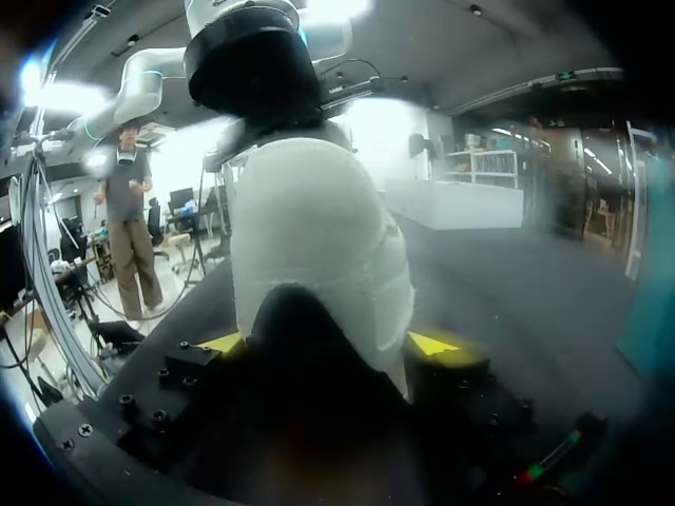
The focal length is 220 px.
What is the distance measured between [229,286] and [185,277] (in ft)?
8.49

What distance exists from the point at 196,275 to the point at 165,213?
289.2 cm

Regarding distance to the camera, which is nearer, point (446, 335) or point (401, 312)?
point (401, 312)

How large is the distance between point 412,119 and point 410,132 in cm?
33.2

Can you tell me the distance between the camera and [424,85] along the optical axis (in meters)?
3.57

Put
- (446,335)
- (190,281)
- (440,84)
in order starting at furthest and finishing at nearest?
(440,84) → (190,281) → (446,335)

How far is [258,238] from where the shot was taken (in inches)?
2.81

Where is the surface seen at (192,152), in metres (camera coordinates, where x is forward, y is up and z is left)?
(3.662, 2.181, 2.907)

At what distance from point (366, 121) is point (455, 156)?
6.993 feet

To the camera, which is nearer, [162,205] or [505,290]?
[505,290]

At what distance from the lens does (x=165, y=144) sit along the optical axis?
3487 mm

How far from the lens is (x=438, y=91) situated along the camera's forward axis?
3467 mm

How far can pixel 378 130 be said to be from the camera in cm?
414.2

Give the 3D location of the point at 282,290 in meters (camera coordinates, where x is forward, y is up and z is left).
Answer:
(0.070, -0.011, 0.016)

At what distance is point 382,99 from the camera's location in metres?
3.88

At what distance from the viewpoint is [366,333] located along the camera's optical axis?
0.08 m

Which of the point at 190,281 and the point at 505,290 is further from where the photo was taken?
the point at 190,281

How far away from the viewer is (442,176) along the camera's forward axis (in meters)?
4.50

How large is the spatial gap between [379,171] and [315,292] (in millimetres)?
4836

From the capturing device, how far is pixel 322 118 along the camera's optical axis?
0.14m

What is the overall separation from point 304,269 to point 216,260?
2022mm

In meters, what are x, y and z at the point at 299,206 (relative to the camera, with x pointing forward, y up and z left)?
(0.067, 0.015, 0.010)

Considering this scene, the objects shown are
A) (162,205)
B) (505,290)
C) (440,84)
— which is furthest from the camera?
(162,205)
